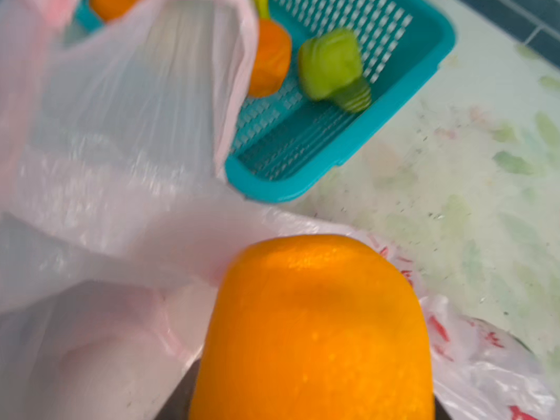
<question>narrower than 3 centimetres, the paler green fruit at (330, 66)?</question>
<answer>no</answer>
<question>Range to the orange at (274, 49)? [cm] Use a full sentence.</question>
<answer>The orange at (274, 49) has a depth from the camera of 35.3 centimetres.</answer>
